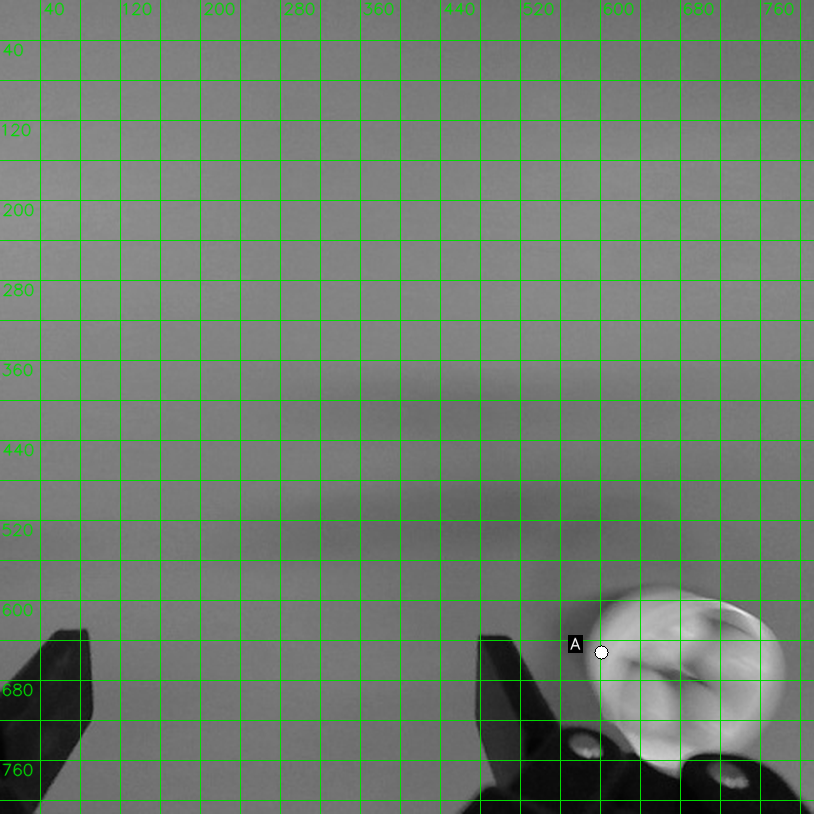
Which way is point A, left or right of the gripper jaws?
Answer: right
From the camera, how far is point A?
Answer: 444 mm
